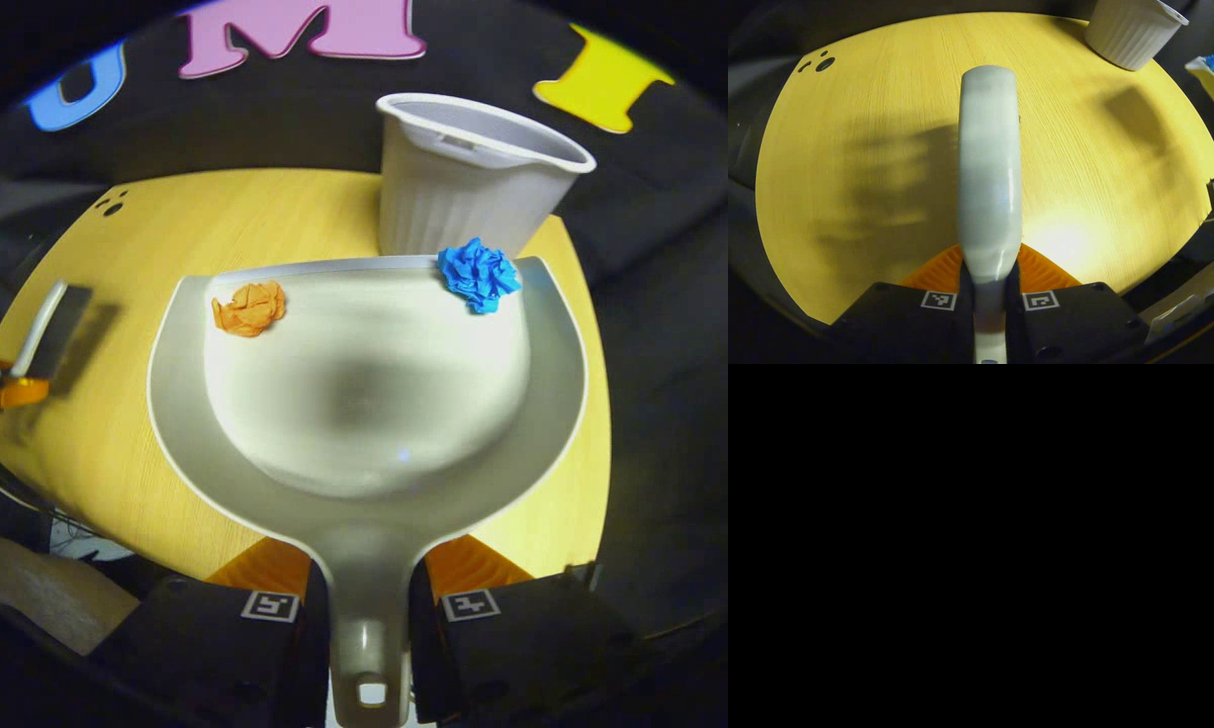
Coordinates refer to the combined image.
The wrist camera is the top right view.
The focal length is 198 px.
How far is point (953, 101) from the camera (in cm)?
22.4
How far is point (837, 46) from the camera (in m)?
0.243
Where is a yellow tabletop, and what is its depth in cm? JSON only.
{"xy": [868, 131], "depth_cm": 20.4}
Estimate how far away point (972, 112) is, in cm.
10.5
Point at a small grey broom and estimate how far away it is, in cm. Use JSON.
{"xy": [989, 162], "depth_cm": 9.5}
